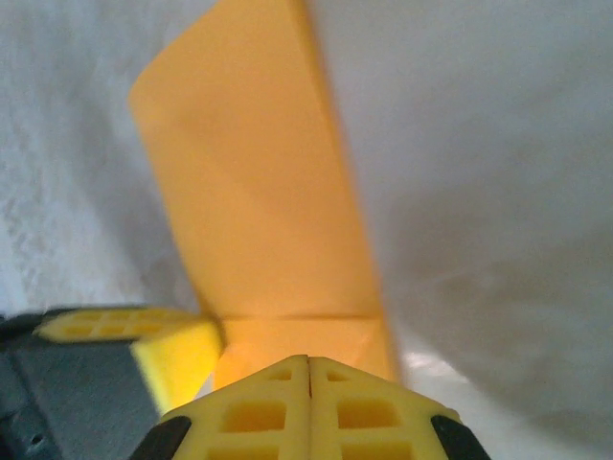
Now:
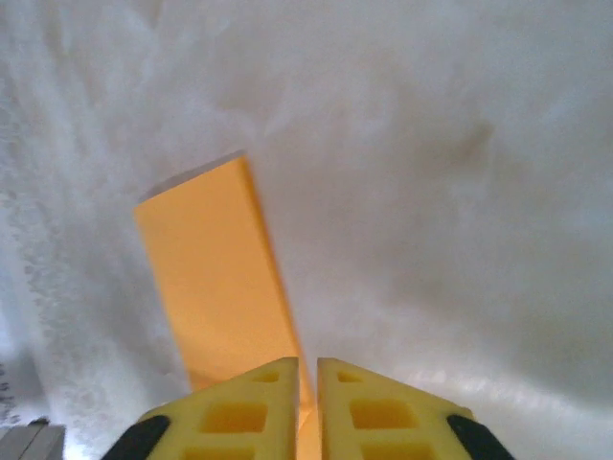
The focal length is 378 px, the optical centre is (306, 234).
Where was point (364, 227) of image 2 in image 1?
out of view
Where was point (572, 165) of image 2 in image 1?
out of view
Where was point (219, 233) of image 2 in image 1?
[247, 80]
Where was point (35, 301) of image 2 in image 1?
[16, 256]
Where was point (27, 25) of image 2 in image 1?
out of view
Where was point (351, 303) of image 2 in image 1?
[464, 120]
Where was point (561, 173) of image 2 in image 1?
out of view
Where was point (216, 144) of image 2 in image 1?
out of view
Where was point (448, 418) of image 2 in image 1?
on the gripper
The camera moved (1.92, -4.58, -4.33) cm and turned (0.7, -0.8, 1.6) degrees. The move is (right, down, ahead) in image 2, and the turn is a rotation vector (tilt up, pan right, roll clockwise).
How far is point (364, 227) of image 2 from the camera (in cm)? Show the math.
In image 1: out of view, so can't triangulate
Depth ≈ 11.1 cm
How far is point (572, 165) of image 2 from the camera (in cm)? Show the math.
In image 1: out of view, so can't triangulate
Depth ≈ 7.4 cm
